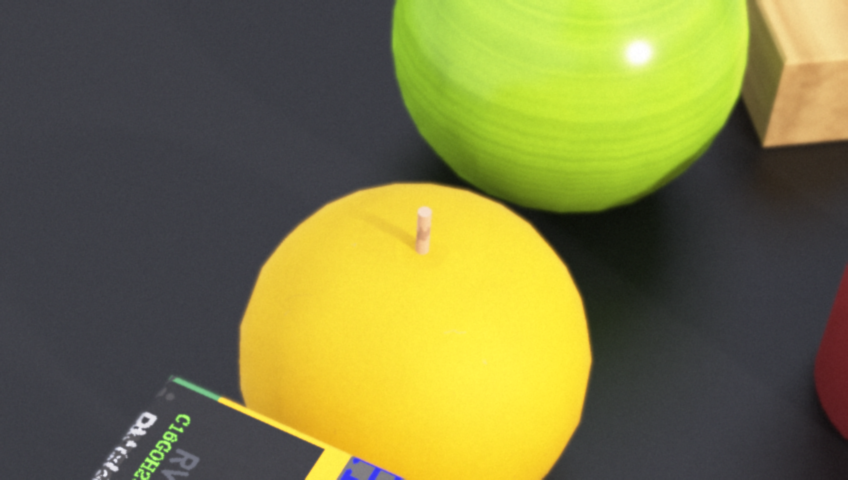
Work out which of point (679, 67) and point (120, 58) is closer to the camera.

Point (679, 67)

which is deeper point (384, 8) or point (134, 408)

Point (384, 8)

For this image, determine the depth of point (768, 229).

About 43.1 cm

Find the depth of point (385, 42).

About 46.8 cm

How far back from the lens is point (688, 199)?

About 43.6 cm

